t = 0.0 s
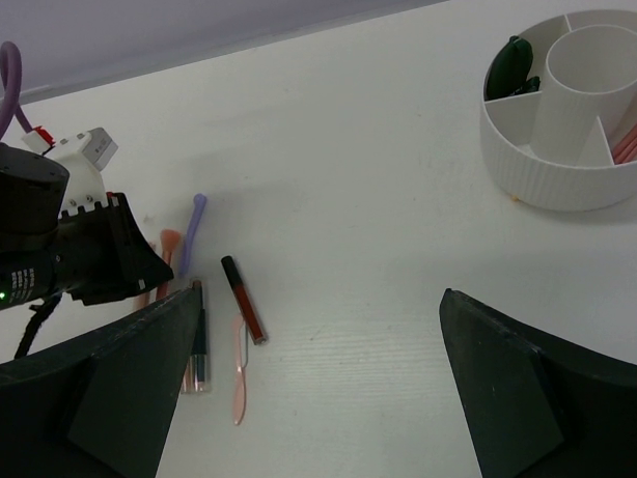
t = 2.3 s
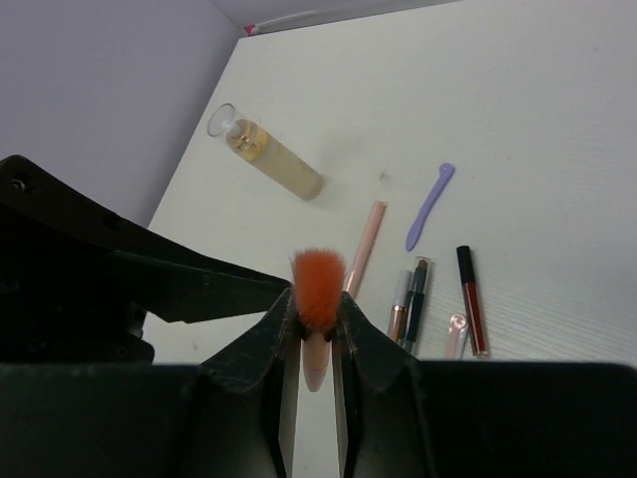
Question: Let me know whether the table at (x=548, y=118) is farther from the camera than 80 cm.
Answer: Nope

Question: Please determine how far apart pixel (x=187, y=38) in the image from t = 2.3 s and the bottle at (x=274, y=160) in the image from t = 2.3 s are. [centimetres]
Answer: 49.2 cm

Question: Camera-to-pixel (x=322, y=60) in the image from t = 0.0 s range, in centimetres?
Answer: 52.2 cm

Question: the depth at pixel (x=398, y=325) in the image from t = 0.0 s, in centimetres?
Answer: 36.8 cm

